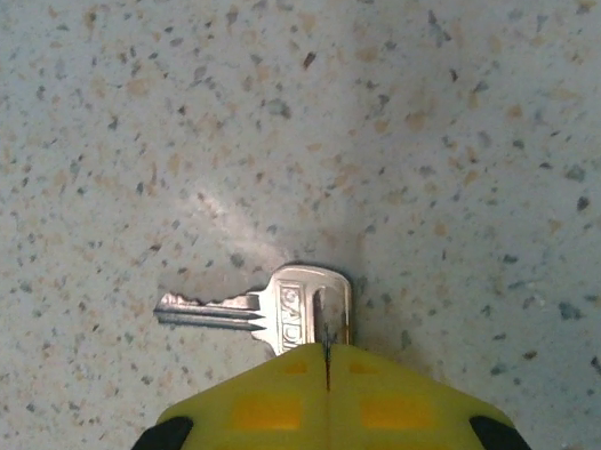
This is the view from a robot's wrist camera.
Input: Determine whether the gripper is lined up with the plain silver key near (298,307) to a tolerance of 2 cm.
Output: yes
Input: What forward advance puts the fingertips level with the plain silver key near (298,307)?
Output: 13 mm
